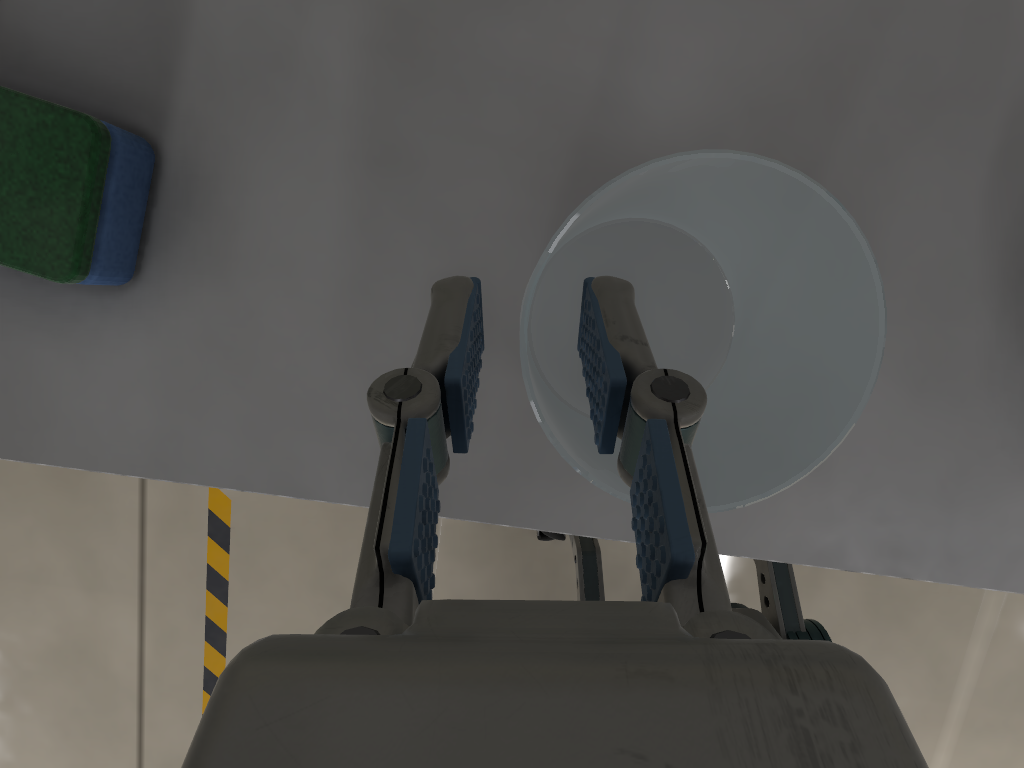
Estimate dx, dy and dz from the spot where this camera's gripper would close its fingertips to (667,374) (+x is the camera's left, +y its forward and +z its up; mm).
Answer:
(-27, -30, -9)

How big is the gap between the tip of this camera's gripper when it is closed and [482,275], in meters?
0.098

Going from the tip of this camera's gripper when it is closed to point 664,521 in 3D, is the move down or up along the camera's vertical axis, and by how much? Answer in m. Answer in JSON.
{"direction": "down", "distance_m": 0.033}

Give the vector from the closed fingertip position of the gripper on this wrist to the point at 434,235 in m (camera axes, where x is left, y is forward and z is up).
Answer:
(0.039, 0.086, 0.054)

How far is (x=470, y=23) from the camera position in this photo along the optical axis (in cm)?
20.8

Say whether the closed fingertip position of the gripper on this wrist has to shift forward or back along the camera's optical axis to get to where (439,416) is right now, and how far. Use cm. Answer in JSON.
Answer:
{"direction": "back", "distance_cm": 3.0}

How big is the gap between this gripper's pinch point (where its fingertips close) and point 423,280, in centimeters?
10.6

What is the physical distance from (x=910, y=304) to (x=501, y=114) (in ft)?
0.649

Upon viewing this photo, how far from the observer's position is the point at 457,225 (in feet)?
0.726

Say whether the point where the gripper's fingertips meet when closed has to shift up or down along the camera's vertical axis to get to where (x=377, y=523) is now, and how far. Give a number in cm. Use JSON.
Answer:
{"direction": "down", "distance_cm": 3.3}

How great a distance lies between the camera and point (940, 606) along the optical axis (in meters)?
1.071

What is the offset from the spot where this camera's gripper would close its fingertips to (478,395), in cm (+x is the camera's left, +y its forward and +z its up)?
(2.1, 9.8, -1.6)

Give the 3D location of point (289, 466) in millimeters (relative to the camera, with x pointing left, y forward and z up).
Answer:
(106, 241, -39)

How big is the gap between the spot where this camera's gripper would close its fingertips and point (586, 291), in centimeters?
2.1

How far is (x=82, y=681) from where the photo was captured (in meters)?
1.131

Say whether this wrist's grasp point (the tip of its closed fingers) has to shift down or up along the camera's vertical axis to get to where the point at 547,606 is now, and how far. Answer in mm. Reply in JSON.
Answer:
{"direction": "down", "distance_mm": 38}

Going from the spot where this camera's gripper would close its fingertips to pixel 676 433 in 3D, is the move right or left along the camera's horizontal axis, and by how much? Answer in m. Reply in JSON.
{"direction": "right", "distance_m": 0.025}

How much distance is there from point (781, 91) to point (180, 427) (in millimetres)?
305

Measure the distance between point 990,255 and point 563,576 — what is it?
0.975 m

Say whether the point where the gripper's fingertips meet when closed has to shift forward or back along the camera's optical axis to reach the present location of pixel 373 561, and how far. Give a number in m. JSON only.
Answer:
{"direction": "back", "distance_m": 0.054}
